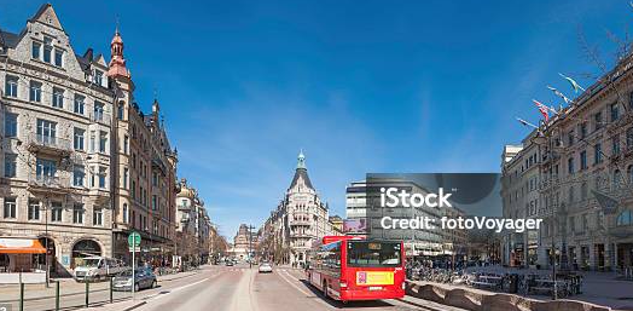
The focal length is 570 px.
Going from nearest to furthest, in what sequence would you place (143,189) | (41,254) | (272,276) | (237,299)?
(237,299)
(41,254)
(272,276)
(143,189)

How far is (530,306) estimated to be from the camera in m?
15.8

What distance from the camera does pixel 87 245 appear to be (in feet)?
169

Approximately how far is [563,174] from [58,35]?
2148 inches

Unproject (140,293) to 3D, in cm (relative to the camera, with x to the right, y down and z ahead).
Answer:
(-957, 750, 3103)

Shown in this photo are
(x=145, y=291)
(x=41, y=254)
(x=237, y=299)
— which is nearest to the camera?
(x=237, y=299)

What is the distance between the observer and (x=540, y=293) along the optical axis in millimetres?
27933

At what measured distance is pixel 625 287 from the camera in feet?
108

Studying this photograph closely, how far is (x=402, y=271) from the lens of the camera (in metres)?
22.3

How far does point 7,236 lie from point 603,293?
40.5 metres

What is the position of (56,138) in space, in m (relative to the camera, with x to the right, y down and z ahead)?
(-22.40, -1.45, 48.62)

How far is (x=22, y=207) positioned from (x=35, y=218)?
1.64 m

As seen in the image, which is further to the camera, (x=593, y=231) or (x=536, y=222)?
(x=536, y=222)

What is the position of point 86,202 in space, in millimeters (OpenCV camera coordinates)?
(-20868, 4273, 51408)

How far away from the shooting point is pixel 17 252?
137 feet

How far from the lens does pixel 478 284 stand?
110 feet

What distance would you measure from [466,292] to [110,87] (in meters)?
46.0

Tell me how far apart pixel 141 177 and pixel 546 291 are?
52.6m

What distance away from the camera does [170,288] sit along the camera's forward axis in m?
36.2

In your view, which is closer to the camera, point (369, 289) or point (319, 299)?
point (369, 289)

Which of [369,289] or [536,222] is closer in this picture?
[369,289]

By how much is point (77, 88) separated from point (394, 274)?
129 ft

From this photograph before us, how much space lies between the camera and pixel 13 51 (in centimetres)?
4555
